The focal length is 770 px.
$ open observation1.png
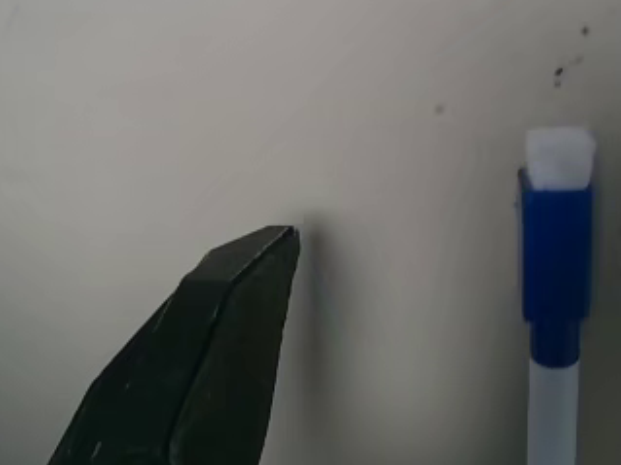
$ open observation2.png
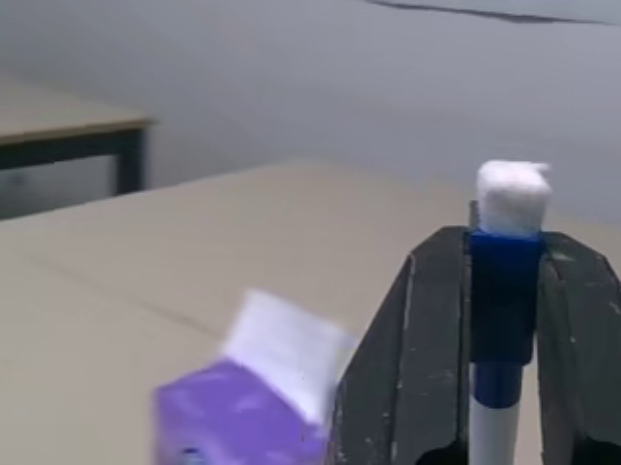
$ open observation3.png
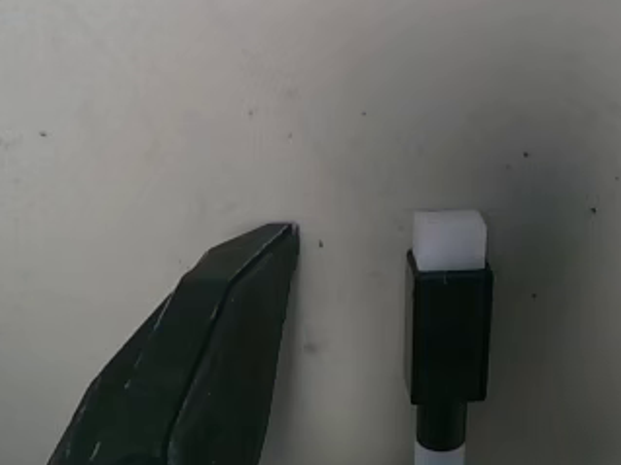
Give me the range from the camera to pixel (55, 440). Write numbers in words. One hundred thirty-four millimetres.
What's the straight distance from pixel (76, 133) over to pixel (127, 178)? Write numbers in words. Nine millimetres.
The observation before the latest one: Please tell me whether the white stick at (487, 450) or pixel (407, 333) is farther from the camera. The white stick at (487, 450).
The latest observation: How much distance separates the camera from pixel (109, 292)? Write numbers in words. One hundred twenty-five millimetres.
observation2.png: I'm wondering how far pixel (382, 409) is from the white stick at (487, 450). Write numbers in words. Fifty-six millimetres.
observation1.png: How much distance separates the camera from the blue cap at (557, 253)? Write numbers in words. One hundred twenty-five millimetres.
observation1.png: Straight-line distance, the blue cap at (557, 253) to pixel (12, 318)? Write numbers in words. Ninety-seven millimetres.
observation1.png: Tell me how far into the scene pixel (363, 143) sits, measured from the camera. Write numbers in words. One hundred twenty-four millimetres.
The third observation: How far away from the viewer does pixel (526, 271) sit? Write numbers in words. One hundred twenty-five millimetres.
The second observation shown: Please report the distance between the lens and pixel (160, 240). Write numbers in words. Nine hundred millimetres.
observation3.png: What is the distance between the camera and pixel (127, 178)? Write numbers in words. One hundred eighteen millimetres.
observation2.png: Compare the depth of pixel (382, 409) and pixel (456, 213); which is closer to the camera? Pixel (382, 409).
